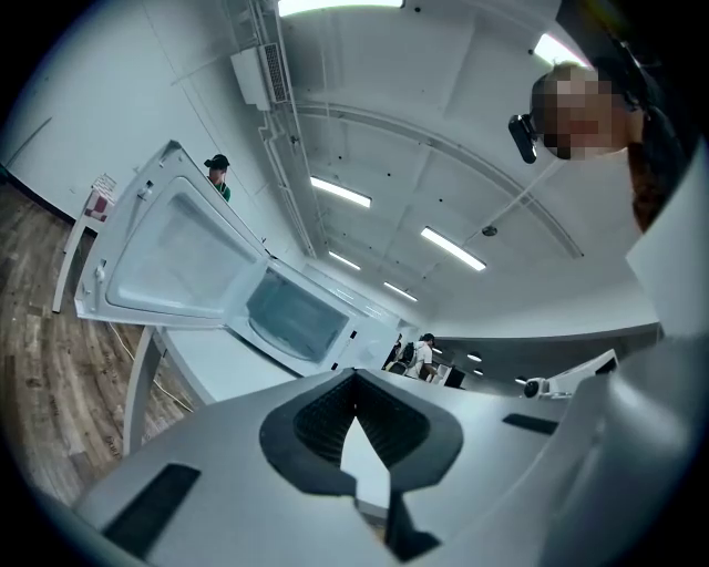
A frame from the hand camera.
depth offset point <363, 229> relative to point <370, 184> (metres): 1.43
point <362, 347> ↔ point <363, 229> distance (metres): 4.45
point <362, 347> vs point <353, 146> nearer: point <362, 347>
